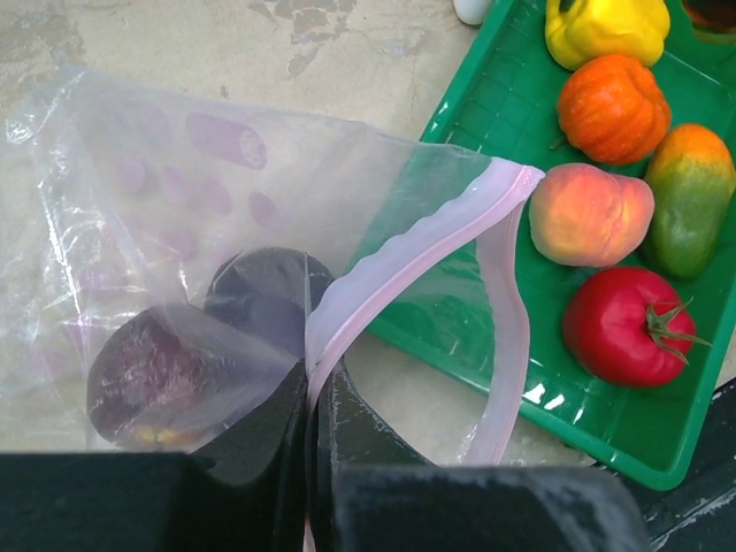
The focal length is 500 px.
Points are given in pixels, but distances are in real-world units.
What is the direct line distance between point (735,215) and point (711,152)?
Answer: 5 cm
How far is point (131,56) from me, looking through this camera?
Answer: 36 cm
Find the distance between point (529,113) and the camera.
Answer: 41 cm
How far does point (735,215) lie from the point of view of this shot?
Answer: 37 cm
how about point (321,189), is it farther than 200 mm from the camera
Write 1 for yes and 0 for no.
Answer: 1
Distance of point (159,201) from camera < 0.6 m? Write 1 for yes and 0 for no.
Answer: 1
